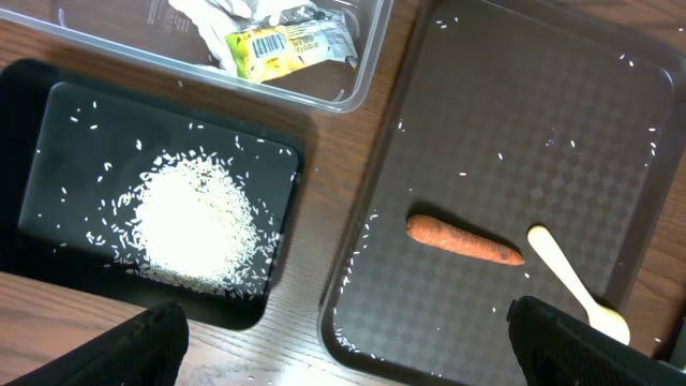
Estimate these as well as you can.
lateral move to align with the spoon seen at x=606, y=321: right: 10.5 in
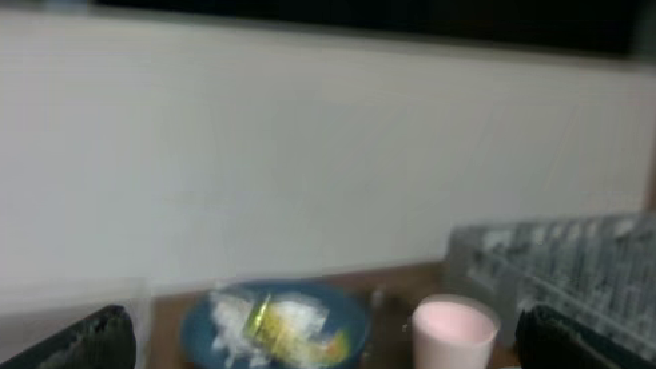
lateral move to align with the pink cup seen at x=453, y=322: right: 5.1 in
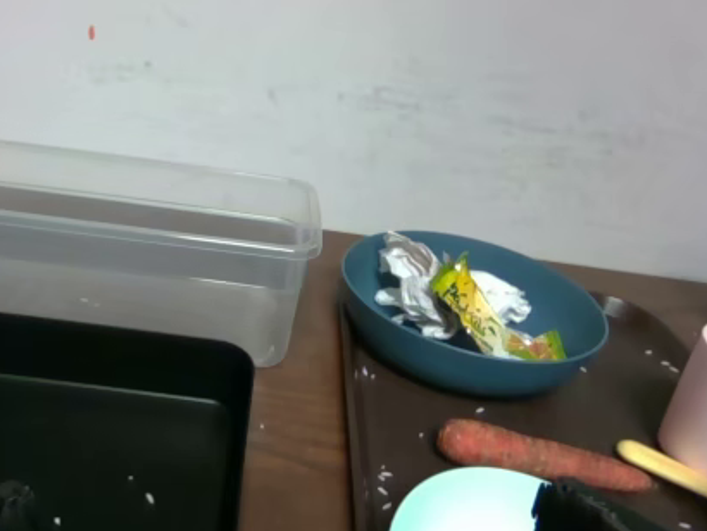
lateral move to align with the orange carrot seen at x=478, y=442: right: 4.4 in
